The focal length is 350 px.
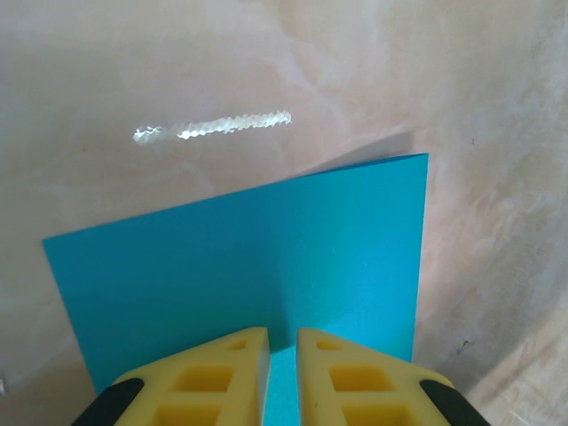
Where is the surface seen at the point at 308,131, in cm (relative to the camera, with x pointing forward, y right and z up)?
(8.5, 0.7, 2.0)

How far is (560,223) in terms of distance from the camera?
0.18 metres

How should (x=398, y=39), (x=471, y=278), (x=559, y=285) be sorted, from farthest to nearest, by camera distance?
(x=559, y=285)
(x=471, y=278)
(x=398, y=39)

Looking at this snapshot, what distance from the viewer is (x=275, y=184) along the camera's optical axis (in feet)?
0.27

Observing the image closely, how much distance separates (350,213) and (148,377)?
63 mm

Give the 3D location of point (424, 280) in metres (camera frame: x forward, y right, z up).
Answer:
(0.128, 0.054, -0.023)

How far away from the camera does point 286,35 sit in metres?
0.07

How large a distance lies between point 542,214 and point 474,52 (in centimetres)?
10.1

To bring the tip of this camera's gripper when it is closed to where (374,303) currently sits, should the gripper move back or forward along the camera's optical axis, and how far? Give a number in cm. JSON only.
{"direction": "forward", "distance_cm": 2.0}

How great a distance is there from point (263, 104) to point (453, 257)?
0.327ft

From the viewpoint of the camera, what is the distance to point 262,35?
0.07 meters

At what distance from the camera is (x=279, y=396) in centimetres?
10.2

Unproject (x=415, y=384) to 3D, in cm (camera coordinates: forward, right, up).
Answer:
(6.2, 2.5, -3.0)

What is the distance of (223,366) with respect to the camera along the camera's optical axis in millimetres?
70

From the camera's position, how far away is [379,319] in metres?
0.12

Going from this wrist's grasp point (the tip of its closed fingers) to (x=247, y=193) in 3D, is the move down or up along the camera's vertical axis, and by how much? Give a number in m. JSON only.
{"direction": "up", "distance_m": 0.039}

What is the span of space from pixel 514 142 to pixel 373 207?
7.9cm

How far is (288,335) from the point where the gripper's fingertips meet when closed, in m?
0.005

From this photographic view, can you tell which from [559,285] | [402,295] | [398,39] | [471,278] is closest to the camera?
[398,39]

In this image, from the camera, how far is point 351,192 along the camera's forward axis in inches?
3.78

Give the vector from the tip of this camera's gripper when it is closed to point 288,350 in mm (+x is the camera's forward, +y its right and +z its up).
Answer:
(5, 2, -4)

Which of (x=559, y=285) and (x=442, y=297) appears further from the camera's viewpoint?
(x=559, y=285)

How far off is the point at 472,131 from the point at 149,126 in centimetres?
10.7

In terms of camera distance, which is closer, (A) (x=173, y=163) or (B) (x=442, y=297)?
(A) (x=173, y=163)

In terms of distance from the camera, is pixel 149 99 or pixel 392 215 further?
pixel 392 215

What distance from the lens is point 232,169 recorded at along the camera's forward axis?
0.08 metres
